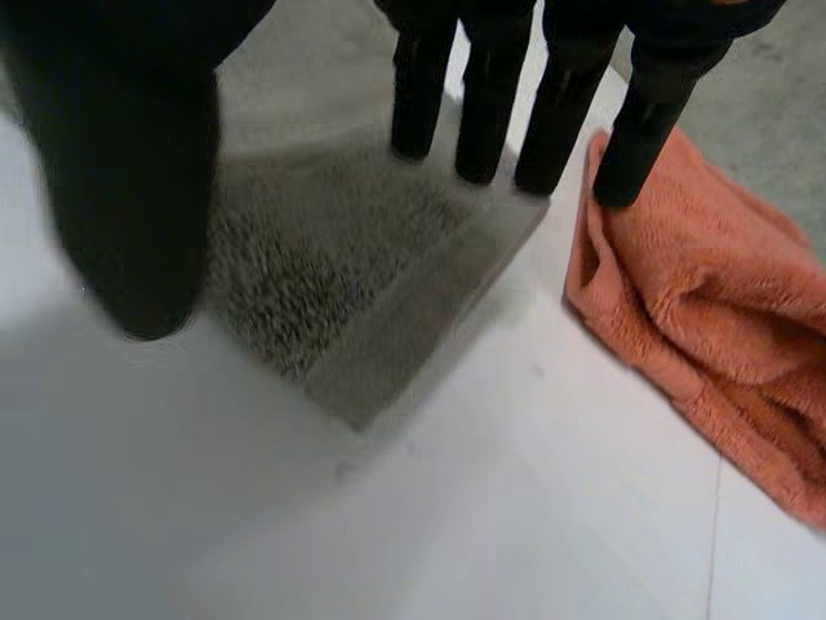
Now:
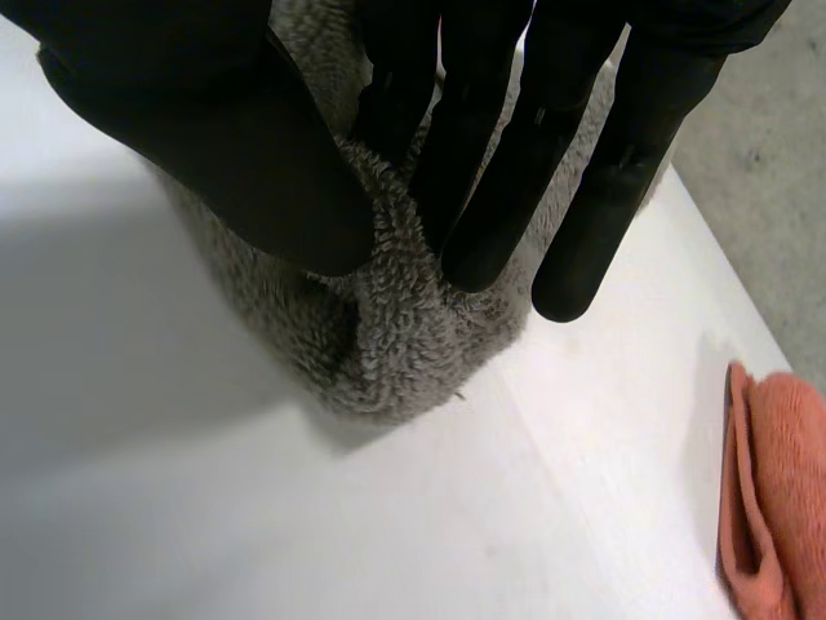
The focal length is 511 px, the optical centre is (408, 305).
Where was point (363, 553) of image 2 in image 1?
out of view
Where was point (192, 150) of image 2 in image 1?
on the gripper
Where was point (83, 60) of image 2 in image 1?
on the gripper
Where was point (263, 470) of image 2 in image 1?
out of view
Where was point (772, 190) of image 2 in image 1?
out of view
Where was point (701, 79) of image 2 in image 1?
on the gripper
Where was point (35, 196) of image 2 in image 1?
out of view
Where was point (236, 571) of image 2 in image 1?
out of view
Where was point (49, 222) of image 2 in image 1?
out of view
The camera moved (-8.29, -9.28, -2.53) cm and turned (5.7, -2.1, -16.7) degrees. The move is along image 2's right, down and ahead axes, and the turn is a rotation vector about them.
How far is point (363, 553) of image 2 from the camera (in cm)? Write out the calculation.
Match in image 1: out of view, so can't triangulate
Depth ~ 13.6 cm
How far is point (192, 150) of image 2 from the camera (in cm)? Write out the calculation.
Match in image 1: it moves with the camera, so can't triangulate
Depth ~ 6.9 cm
